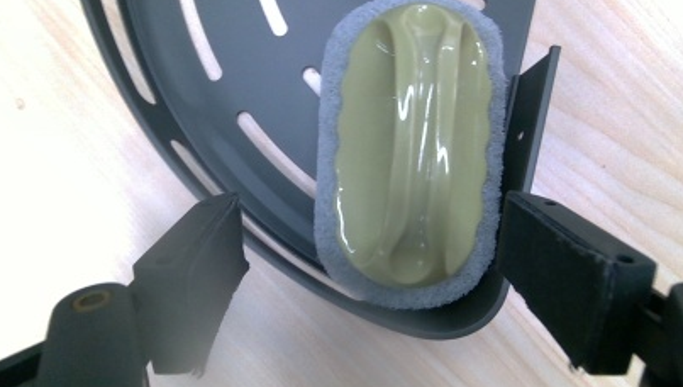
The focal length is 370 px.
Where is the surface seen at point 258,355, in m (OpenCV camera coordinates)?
(-0.043, 0.084, 0.190)

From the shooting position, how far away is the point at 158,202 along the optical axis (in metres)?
0.192

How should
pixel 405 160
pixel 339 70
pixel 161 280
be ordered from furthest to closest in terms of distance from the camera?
1. pixel 339 70
2. pixel 405 160
3. pixel 161 280

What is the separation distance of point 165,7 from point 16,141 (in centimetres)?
10.9

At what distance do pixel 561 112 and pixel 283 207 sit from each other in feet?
0.475

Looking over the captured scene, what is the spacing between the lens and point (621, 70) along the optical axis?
0.178m

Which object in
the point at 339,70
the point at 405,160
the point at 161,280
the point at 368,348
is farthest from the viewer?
the point at 368,348

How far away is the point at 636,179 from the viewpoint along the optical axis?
17.8cm

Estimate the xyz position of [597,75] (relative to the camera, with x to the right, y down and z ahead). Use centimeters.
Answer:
(12.4, -5.7, 17.8)

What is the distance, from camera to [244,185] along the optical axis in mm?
188

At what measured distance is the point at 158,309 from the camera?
6.6 cm

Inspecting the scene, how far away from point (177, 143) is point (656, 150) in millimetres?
230

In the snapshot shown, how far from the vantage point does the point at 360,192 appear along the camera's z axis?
15.1 centimetres

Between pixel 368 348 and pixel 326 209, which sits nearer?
pixel 326 209

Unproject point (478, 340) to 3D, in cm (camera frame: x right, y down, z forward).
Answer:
(6.8, 7.3, 18.3)

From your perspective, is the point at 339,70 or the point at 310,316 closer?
the point at 339,70

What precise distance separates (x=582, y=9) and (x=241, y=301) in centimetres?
22.3

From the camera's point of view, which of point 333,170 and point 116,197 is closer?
point 333,170

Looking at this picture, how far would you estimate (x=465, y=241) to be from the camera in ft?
0.489

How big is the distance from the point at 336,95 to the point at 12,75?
0.180 m

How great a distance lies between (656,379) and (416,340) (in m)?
0.132

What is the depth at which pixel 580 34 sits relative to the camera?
0.179 meters

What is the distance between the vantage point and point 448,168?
0.140 metres
